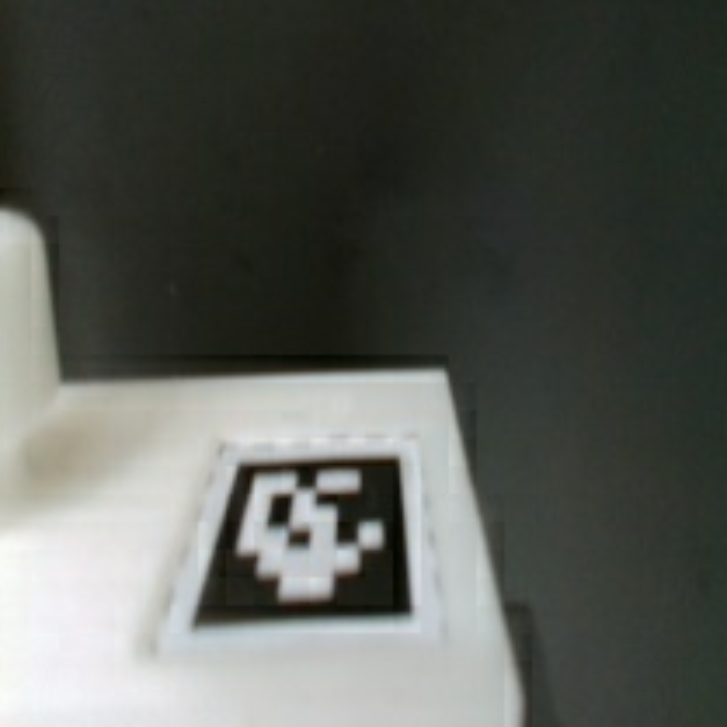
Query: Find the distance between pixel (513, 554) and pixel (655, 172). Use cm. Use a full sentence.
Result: The distance from pixel (513, 554) to pixel (655, 172) is 6.2 centimeters.
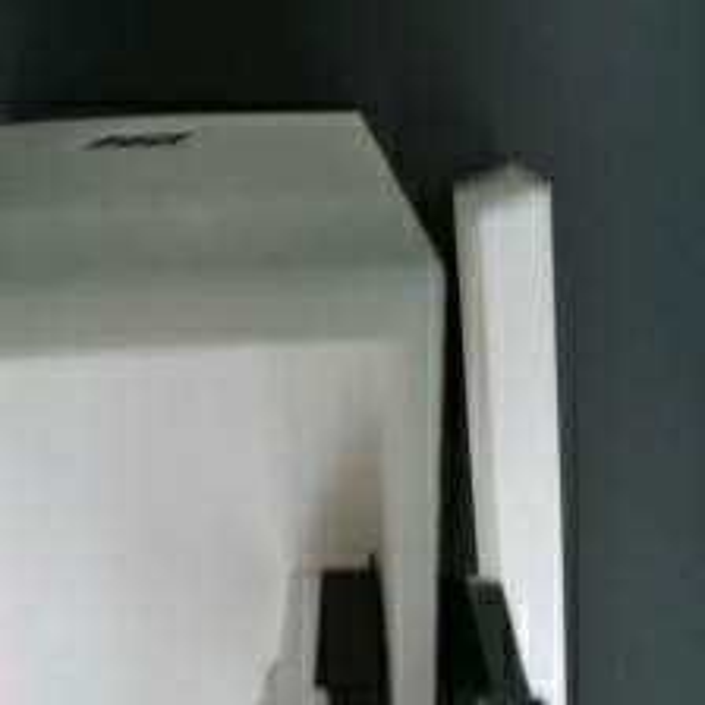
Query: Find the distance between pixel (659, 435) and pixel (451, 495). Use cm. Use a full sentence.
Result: The distance from pixel (659, 435) to pixel (451, 495) is 8.1 centimeters.
